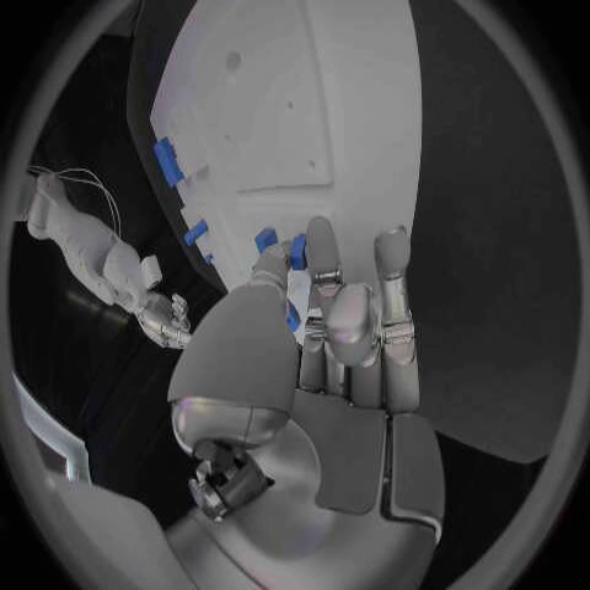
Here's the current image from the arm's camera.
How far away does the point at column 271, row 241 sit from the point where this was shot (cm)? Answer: It's roughly 14.7 cm from the lens.
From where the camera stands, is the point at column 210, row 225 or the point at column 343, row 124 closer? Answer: The point at column 343, row 124 is nearer.
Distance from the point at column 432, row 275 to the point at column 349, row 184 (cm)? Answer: Around 8.3 cm, point to point.
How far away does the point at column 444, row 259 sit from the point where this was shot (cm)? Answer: Somewhere near 9.0 cm.
